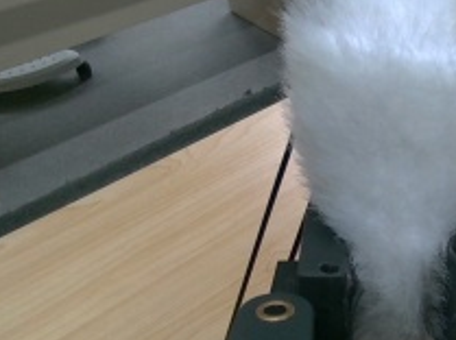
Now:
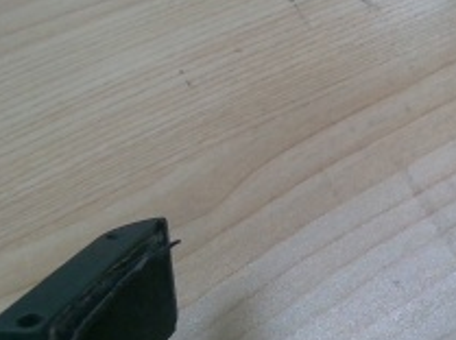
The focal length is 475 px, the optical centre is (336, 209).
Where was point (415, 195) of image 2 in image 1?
out of view
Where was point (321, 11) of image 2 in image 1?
out of view
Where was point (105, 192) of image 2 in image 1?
out of view
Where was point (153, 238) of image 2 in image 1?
on the gripper
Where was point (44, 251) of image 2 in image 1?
out of view
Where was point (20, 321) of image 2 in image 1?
on the gripper
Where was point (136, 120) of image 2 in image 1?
out of view
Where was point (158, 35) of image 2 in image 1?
out of view
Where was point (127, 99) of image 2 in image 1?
out of view
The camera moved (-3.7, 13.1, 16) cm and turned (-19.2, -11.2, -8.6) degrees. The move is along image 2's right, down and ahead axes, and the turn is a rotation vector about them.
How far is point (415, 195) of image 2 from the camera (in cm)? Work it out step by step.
Same point in image 1: out of view, so can't triangulate
Estimated depth: about 12.5 cm
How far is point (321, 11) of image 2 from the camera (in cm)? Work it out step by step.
Same point in image 1: out of view, so can't triangulate
Estimated depth: about 15.5 cm
